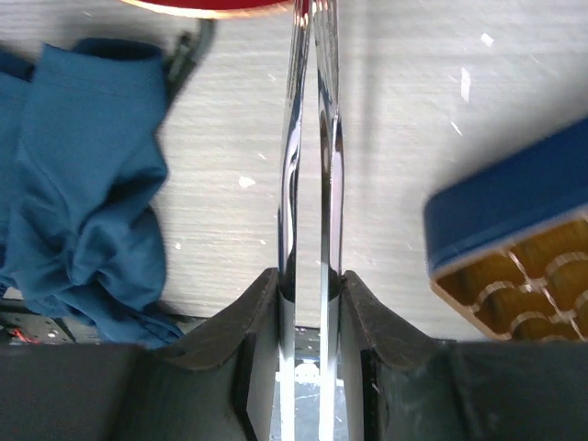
Between the point at (587, 362) and the point at (345, 120), which is at greater depth?
Answer:
the point at (345, 120)
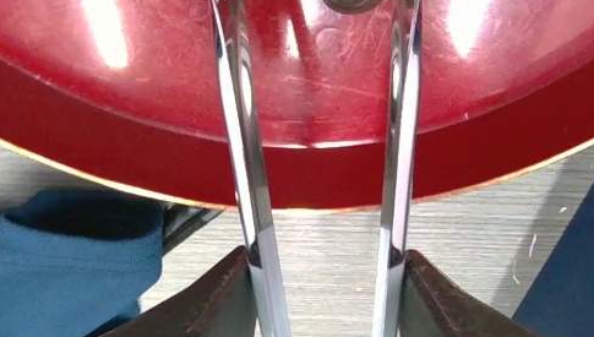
Between the point at (178, 113) and the point at (464, 243), which is at greater depth?
Answer:
the point at (464, 243)
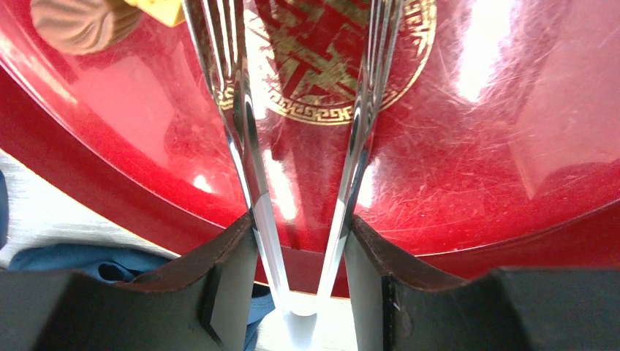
Between the point at (561, 145) and the point at (371, 194), which is at greater depth?
Answer:
the point at (371, 194)
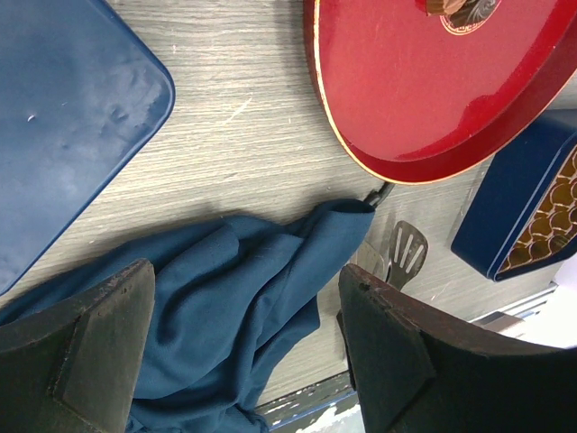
Between the point at (222, 231) and the point at (523, 237), which is at greater depth?
Answer:
the point at (523, 237)
